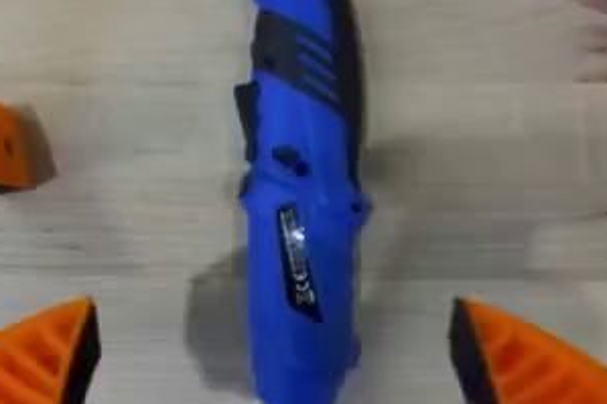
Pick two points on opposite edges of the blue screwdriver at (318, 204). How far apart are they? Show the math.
Physical size ≈ 5.4 cm
Edges: (242, 208), (368, 203)
Apparent size = √((368 - 242)² + (208 - 203)²) = 126 px
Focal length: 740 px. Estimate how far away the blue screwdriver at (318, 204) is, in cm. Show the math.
Depth = focal length × physical size / apparent size = 740 × 5.4 / 126 = 31.7 cm
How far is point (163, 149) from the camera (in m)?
0.353
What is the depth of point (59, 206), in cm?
35.8
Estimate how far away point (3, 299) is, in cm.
36.4
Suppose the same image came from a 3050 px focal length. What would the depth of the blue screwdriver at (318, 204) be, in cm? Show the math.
Depth = focal length × physical size / apparent size = 3050 × 5.4 / 126 = 130.7 cm
